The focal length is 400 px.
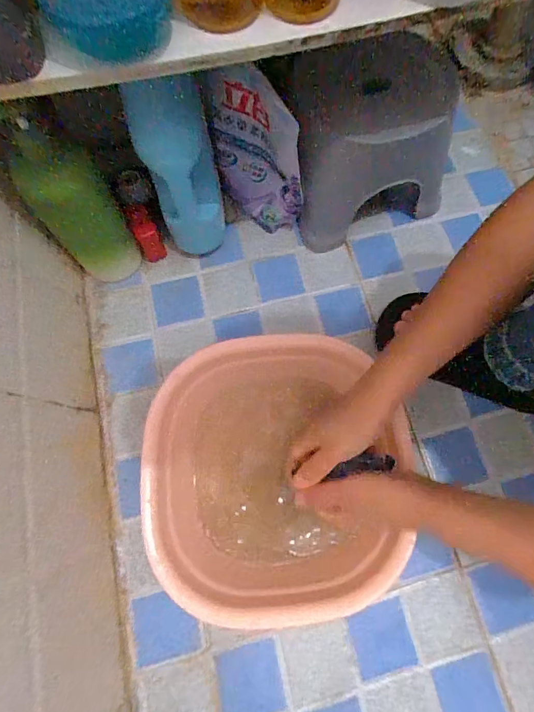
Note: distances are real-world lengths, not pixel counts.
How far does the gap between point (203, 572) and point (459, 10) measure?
55.5cm

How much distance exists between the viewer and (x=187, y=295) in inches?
23.07

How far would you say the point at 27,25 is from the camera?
245 mm

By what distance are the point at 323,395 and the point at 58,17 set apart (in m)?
0.42

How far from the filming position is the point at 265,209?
0.57 metres

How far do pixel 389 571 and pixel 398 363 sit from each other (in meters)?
0.23

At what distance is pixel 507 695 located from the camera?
17.83 inches

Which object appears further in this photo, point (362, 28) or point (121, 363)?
point (121, 363)

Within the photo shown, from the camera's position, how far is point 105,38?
255mm

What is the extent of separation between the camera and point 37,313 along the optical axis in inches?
21.02

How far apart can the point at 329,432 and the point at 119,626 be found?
1.034ft

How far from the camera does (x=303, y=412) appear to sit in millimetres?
514

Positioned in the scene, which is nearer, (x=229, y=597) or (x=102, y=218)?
(x=229, y=597)

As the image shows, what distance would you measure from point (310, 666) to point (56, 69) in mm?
610

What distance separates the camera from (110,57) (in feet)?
0.88

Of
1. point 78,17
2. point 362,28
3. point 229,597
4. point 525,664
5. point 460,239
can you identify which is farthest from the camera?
point 460,239

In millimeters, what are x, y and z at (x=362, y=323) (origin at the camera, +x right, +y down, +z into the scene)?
(139, -49, 567)

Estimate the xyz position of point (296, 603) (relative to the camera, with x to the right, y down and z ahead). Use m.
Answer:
(0.030, 0.235, 0.406)

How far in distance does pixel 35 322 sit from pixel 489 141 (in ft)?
2.52

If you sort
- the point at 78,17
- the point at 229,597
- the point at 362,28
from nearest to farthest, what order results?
the point at 78,17
the point at 362,28
the point at 229,597

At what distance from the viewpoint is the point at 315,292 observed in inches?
22.78

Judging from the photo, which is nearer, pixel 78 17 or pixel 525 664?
pixel 78 17

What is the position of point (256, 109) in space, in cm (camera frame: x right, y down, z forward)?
(-1.2, -29.4, 45.2)
